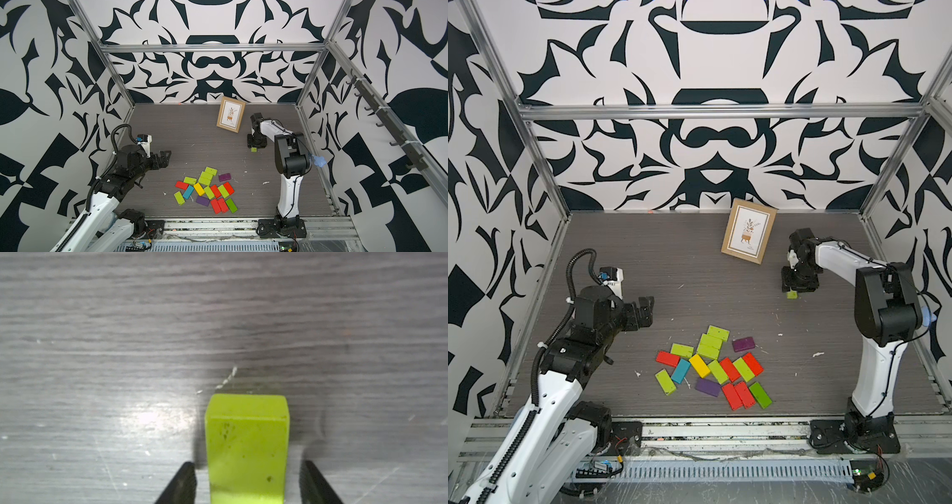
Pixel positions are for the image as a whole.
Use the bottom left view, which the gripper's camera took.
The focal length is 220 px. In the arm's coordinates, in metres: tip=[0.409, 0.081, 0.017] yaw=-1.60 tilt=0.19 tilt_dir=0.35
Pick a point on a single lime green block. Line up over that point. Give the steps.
Single lime green block: at (245, 440)
Going straight down, the gripper lands at: (254, 471)
Error right in the picture ≈ -0.001 m
Error up in the picture ≈ 0.027 m
Picture right, in the arm's axes = (cos(yaw), sin(yaw)) = (cos(-1.60), sin(-1.60)) = (-0.029, -1.000)
Picture up, in the arm's axes = (-sin(yaw), cos(yaw)) = (1.000, -0.029)
Move = error right * picture right + error up * picture up = -0.001 * (-0.029, -1.000) + 0.027 * (1.000, -0.029) = (0.027, 0.000) m
Target = tip + move = (0.409, 0.081) + (0.027, 0.000) = (0.436, 0.081) m
Length of the move = sqrt(0.027^2 + 0.000^2) = 0.027 m
Lined up already (within 0.02 m)? 0.027 >= 0.02, so no
